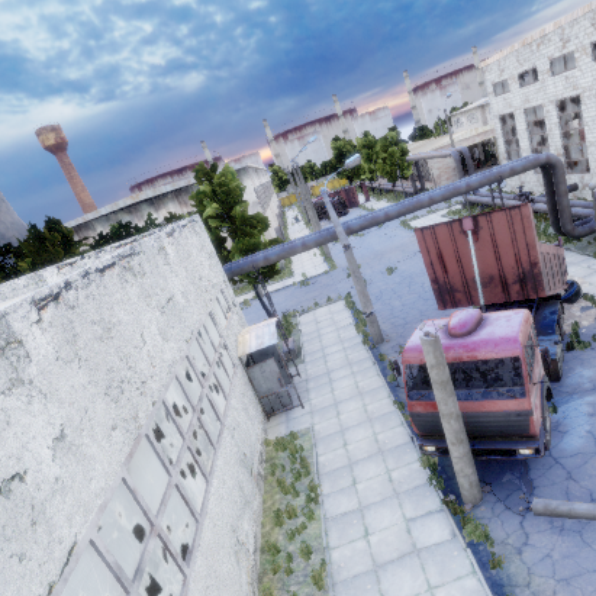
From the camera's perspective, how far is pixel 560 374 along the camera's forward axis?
1218 centimetres

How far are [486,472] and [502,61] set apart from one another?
36468 mm

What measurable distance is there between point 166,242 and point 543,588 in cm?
1277

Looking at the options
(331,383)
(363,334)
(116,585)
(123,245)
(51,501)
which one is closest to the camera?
(51,501)

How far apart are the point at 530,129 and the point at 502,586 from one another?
121 ft

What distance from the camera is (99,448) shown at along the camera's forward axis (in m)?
7.03

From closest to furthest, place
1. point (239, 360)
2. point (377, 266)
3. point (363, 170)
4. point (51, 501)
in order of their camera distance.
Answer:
point (51, 501)
point (239, 360)
point (377, 266)
point (363, 170)

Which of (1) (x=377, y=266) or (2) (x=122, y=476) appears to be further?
(1) (x=377, y=266)

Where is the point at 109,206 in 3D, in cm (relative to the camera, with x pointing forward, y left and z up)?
(4203, 1543, 746)

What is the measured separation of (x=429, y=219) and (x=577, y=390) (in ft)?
110

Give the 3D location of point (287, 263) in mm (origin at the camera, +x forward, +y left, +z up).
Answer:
(48167, 740, 3405)

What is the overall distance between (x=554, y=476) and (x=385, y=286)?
1984 cm

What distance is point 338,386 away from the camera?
61.3ft

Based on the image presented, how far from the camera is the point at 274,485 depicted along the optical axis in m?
14.1

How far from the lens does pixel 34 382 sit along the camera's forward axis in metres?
6.33

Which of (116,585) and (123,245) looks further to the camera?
(123,245)

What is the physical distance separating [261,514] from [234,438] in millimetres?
2291

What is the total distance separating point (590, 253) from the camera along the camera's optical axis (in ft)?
72.0

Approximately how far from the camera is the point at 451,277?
42.8ft

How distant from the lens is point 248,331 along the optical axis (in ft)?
61.6

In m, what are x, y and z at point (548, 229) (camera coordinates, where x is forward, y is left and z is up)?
(27.95, -15.89, 4.30)

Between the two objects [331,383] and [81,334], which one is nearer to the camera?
[81,334]

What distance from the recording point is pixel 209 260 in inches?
761
